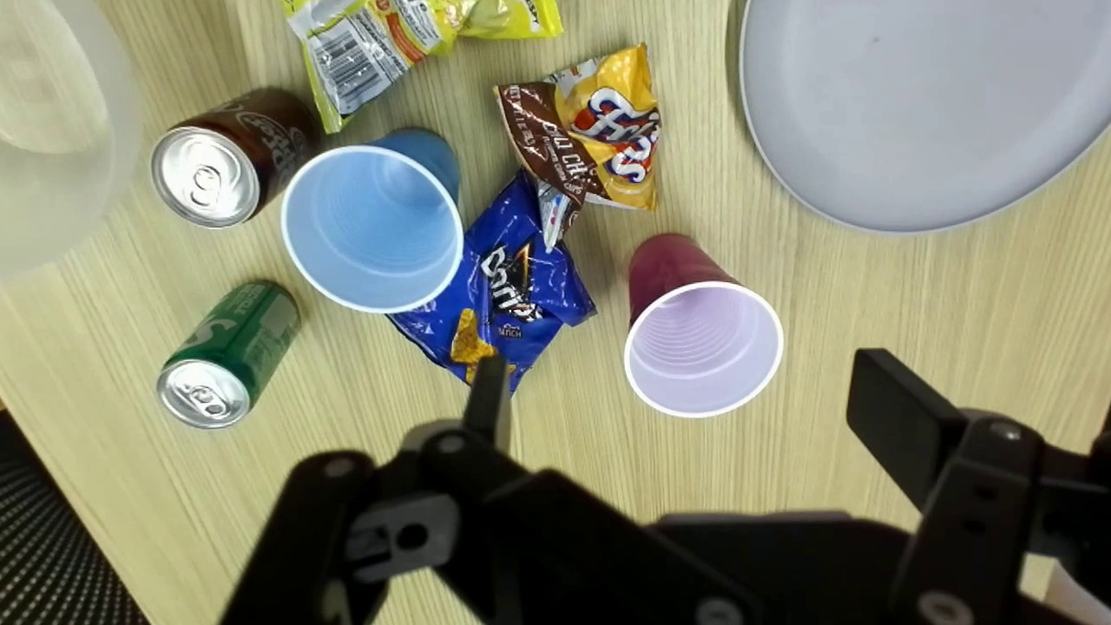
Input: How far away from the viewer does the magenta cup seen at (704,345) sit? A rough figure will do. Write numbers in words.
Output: Forty-four centimetres
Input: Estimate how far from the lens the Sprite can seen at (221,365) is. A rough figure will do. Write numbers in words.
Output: Thirty-eight centimetres
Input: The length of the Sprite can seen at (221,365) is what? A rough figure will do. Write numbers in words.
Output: Eleven centimetres
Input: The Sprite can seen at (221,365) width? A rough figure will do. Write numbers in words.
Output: Six centimetres
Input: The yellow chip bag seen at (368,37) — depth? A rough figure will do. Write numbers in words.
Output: Thirty-five centimetres
